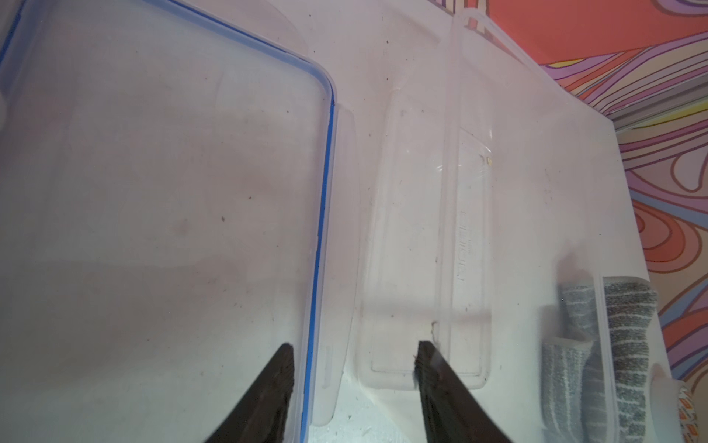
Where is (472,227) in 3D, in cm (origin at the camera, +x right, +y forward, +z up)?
(11.3, 23.8, -0.8)

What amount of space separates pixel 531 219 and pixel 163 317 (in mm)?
349

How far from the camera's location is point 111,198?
4.62 inches

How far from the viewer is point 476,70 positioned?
291 millimetres

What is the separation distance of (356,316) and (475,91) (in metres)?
0.266

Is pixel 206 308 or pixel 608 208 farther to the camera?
pixel 608 208

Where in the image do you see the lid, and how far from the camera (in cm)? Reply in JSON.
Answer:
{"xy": [153, 172], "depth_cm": 12.7}

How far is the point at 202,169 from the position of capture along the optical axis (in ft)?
0.451

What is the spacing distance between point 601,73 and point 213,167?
0.620m

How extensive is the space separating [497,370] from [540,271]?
0.409 ft

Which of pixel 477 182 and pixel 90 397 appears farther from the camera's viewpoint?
pixel 477 182

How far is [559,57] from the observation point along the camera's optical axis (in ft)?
1.297

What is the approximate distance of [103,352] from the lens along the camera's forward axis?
0.351ft

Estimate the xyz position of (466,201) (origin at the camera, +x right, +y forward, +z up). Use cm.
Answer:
(10.8, 24.0, 1.5)

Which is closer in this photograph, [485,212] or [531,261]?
[485,212]

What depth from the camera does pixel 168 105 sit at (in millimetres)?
135

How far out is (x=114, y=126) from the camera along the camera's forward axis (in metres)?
0.122

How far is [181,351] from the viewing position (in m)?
0.119
